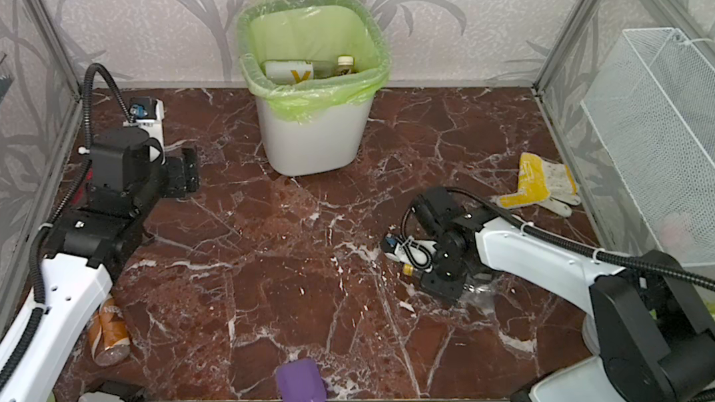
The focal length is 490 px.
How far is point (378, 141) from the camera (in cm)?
113.1
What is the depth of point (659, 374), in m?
0.44
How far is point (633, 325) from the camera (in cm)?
44.7
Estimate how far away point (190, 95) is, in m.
1.24
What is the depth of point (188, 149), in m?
0.70
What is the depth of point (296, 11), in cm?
97.8
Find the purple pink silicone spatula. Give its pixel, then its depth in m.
(302, 387), 0.787 m
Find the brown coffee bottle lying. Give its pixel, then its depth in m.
(112, 333), 0.807 m
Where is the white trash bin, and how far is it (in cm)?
(289, 147), 97.7 cm
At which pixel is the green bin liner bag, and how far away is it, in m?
(321, 29), 1.008 m
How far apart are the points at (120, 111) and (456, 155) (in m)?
0.80
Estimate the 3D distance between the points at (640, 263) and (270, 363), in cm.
57.1
